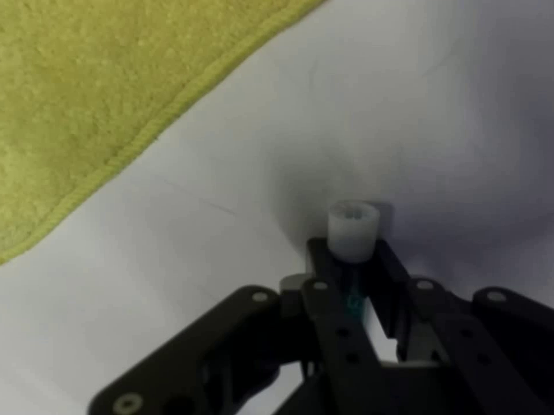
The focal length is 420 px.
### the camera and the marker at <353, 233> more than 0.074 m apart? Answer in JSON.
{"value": true}

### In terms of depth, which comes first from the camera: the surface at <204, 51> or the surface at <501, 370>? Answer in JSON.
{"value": "surface at <501, 370>"}

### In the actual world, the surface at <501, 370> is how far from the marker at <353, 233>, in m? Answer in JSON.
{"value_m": 0.072}

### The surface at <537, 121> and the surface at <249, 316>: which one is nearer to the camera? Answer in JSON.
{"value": "surface at <249, 316>"}

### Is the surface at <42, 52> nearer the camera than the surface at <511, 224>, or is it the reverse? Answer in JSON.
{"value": "surface at <42, 52>"}

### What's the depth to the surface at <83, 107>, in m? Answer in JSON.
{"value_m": 0.145}

